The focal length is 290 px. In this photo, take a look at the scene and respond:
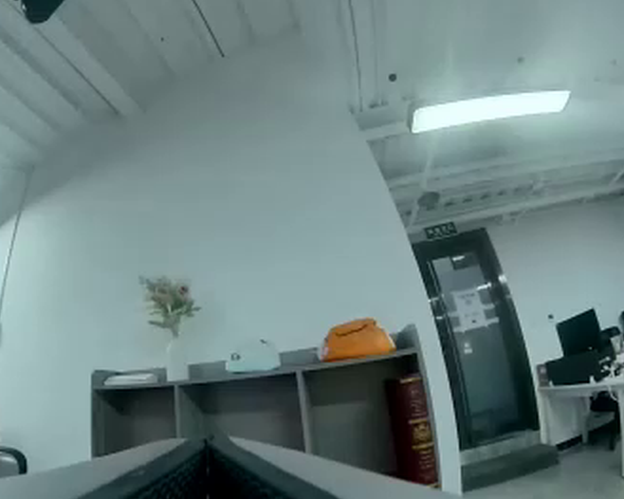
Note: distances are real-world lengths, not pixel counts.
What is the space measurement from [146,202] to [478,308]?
3.580 metres

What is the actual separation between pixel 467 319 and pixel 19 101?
448.9 centimetres

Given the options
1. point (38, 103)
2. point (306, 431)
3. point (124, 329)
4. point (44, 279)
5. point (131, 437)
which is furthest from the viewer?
point (38, 103)

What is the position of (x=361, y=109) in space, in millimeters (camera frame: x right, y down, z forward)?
(382, -992, 2073)

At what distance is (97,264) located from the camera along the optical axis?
97.2 centimetres

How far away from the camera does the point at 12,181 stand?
1473 millimetres

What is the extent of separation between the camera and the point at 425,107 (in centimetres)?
160.8

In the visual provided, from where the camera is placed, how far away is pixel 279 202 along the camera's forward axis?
96.2 centimetres

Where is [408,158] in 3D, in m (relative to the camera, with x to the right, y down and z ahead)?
(0.828, -0.763, 2.508)

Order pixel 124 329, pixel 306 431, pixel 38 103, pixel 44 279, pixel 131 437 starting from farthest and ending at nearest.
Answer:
1. pixel 38 103
2. pixel 44 279
3. pixel 124 329
4. pixel 131 437
5. pixel 306 431

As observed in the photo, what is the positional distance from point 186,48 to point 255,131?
829mm

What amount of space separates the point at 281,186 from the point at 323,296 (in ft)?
1.349

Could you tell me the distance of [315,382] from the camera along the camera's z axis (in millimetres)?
704

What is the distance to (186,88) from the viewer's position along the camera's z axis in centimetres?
139.4

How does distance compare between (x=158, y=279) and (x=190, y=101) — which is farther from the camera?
(x=190, y=101)

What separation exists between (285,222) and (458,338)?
308.9cm

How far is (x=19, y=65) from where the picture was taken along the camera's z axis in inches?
37.26

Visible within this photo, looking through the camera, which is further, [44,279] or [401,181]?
[401,181]

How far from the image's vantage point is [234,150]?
110.2cm

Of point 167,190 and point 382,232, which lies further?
point 167,190

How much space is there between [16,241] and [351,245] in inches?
75.91

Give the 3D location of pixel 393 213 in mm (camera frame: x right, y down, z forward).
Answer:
(242, -108, 892)

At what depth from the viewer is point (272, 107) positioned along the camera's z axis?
1.181m
